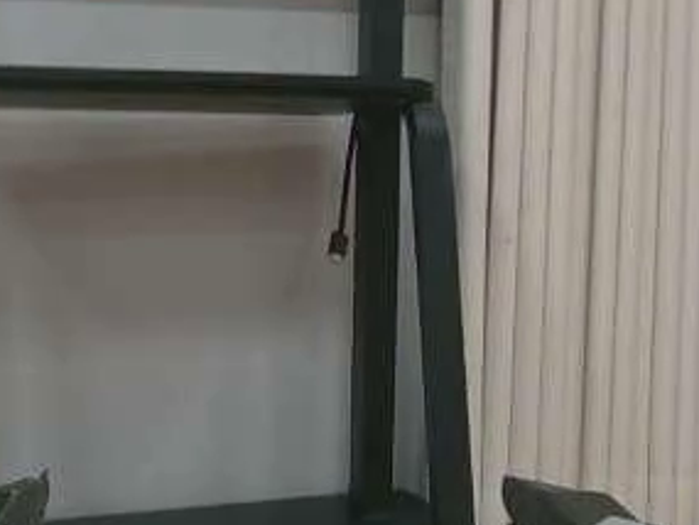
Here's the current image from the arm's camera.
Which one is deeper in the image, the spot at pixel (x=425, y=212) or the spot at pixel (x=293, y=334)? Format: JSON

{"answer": "spot at pixel (x=293, y=334)"}

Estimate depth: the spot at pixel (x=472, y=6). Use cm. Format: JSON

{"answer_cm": 111.3}

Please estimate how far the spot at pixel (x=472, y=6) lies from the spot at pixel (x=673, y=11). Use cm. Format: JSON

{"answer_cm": 25.4}

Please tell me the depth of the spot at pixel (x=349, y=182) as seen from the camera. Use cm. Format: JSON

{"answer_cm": 112.9}

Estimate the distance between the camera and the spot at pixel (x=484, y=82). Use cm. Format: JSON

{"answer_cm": 112.8}

